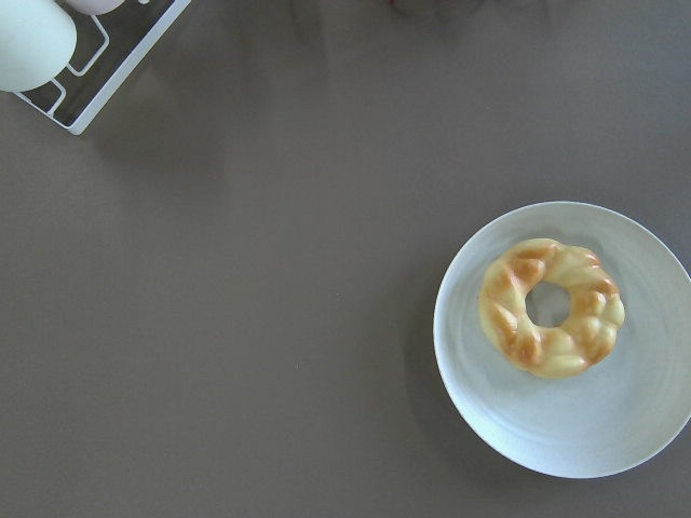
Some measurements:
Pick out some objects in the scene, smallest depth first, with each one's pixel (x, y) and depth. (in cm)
1. white cup: [38, 38]; 33.9 cm
2. braided bread ring: [587, 336]; 35.9 cm
3. white plate: [610, 419]; 36.7 cm
4. white dish rack: [110, 45]; 42.5 cm

